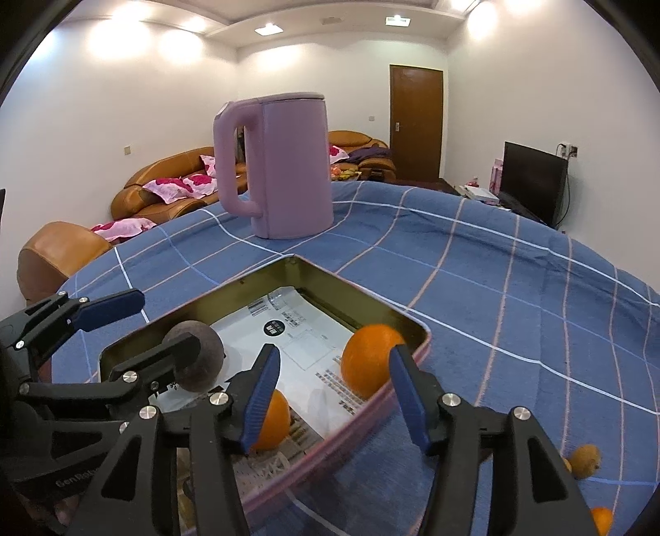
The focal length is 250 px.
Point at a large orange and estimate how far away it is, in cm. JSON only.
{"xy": [365, 358], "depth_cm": 13.9}
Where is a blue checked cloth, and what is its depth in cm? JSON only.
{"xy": [535, 323], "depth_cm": 20.1}
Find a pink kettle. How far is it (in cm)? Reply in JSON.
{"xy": [289, 203], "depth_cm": 34.5}
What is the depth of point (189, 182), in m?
2.070
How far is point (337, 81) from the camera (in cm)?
311.2
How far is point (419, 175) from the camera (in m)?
3.849
